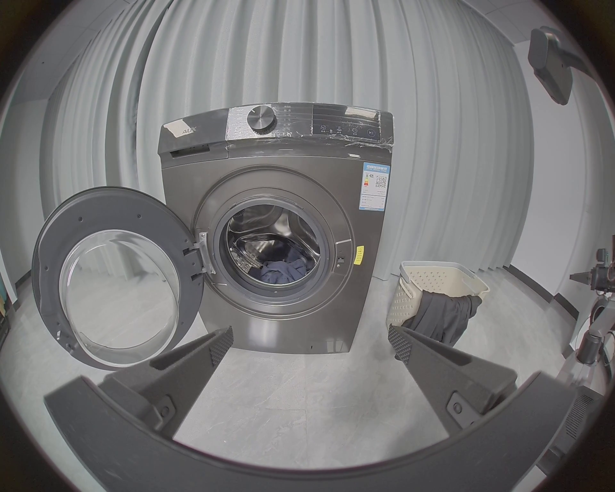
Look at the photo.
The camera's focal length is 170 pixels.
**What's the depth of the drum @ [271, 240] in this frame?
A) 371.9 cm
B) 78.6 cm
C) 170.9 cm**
B

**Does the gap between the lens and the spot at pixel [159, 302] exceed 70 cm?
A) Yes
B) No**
B

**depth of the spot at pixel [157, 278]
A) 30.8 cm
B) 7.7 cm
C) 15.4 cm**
A

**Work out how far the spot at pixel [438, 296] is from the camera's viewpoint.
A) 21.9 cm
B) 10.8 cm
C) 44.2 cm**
C

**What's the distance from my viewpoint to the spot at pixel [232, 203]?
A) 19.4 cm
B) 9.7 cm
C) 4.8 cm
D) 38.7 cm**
D

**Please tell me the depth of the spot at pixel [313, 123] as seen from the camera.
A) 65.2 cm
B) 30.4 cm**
B

